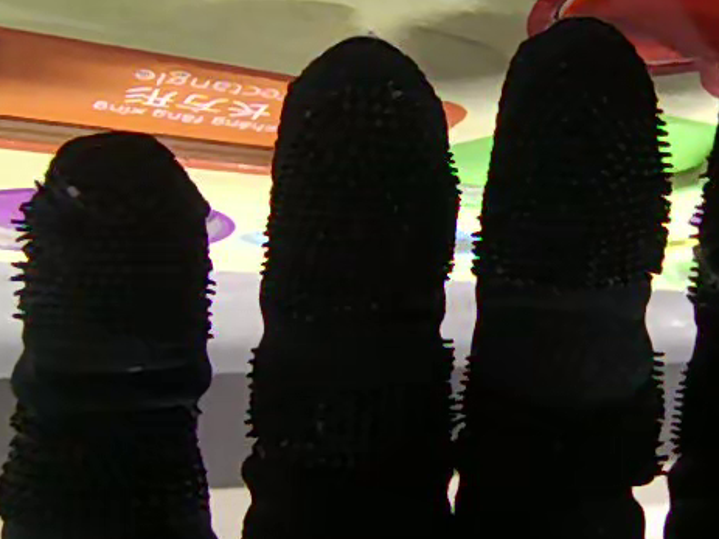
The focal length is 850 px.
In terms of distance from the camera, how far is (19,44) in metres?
0.096

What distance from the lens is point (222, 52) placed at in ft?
0.323

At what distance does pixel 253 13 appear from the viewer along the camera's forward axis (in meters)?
0.089

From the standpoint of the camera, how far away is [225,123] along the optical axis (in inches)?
4.74

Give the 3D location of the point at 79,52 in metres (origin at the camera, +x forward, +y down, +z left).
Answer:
(0.098, -0.024, 0.030)

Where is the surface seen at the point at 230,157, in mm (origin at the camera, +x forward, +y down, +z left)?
(135, -17, 19)

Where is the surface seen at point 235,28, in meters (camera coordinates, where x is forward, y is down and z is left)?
(0.093, -0.026, 0.013)

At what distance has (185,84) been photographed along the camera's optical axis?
0.350ft

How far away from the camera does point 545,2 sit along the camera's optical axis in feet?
0.284

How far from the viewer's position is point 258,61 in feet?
0.331

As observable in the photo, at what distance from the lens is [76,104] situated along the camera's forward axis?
0.113m

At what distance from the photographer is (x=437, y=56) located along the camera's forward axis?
0.099m
